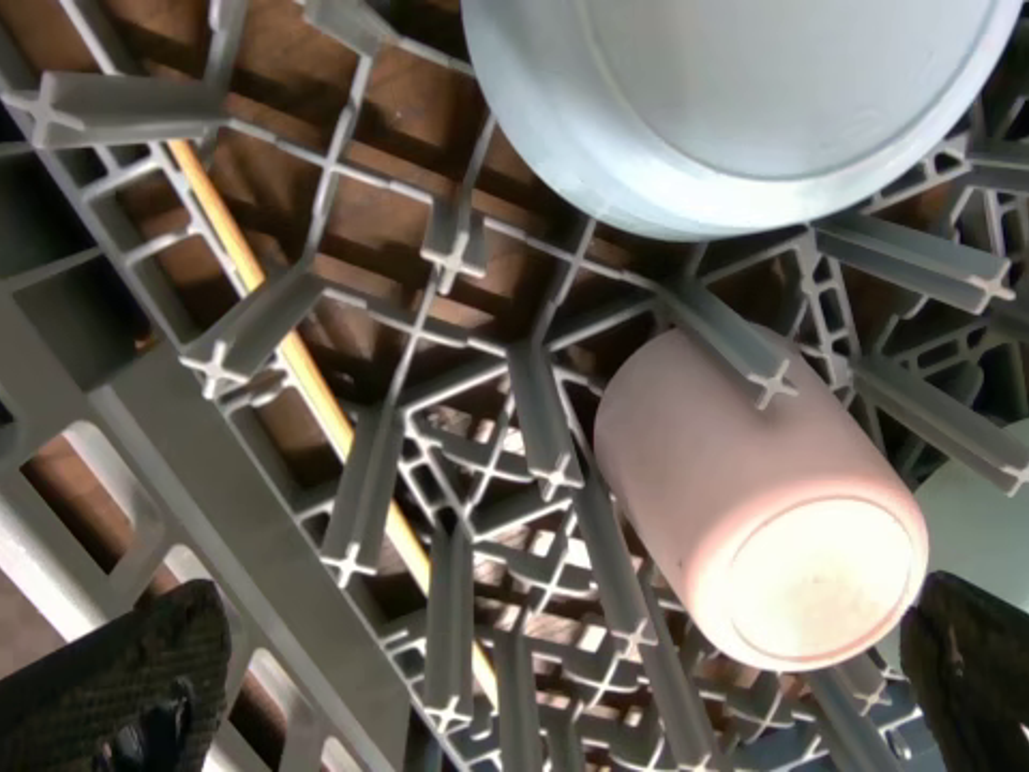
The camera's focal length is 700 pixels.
How wide is the pink cup seen at (764, 496) from the gripper's point of view?
A: 37 mm
B: 96 mm
C: 23 mm
D: 59 mm
D: 59 mm
Of the wooden stick seen at (331, 417) and the pink cup seen at (764, 496), which lies nearer to the camera?
A: the wooden stick
B: the pink cup
B: the pink cup
Tell me how long the pink cup seen at (764, 496) is, end to end.
A: 24 mm
B: 11 mm
C: 48 mm
D: 100 mm
D: 100 mm
Distance from the wooden stick seen at (331, 417) to the pink cup seen at (764, 496)?
A: 317 mm
B: 141 mm
C: 94 mm
D: 211 mm
B: 141 mm
